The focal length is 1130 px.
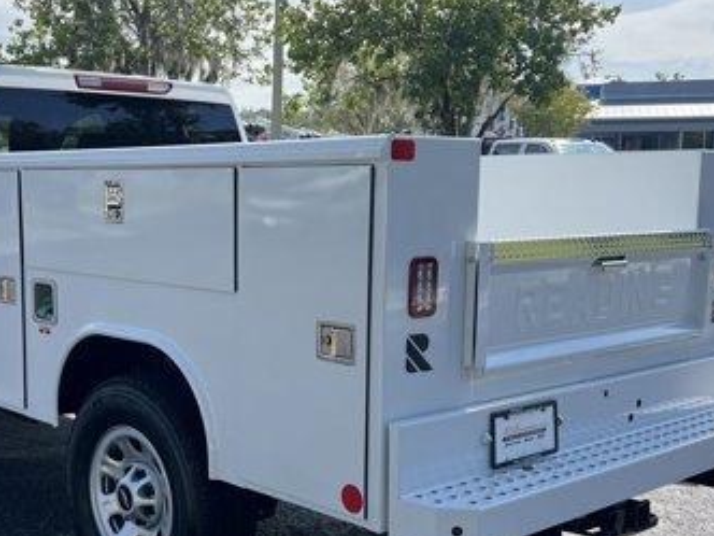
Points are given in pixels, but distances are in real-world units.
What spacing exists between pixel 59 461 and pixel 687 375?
3.63 metres

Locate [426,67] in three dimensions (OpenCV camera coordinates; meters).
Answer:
(1.18, -3.43, 19.87)

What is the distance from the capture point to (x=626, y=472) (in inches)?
148

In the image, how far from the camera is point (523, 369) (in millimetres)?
3803

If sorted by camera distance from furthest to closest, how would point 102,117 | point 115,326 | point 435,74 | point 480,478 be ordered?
point 435,74 > point 102,117 > point 115,326 > point 480,478

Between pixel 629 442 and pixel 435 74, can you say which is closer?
pixel 629 442

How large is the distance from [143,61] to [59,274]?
16.2m

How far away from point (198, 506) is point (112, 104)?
9.91ft

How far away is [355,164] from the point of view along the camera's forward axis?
10.9ft

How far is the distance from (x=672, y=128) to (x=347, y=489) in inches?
2763

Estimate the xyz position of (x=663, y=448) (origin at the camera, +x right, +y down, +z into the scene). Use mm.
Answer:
(1058, 630, 4017)

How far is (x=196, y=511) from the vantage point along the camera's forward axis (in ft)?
12.7

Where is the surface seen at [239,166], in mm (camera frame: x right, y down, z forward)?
(-377, -324, 3625)

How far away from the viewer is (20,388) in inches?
188

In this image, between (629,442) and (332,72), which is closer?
(629,442)

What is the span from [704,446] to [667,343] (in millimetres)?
486

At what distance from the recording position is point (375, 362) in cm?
331

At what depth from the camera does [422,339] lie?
3.41m

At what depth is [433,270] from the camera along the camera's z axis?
342 centimetres

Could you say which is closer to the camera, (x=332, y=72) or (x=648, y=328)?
(x=648, y=328)

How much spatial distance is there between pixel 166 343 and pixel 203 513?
615 mm

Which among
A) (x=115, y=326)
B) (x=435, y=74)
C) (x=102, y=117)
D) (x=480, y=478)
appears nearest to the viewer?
(x=480, y=478)

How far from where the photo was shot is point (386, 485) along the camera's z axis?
334 cm
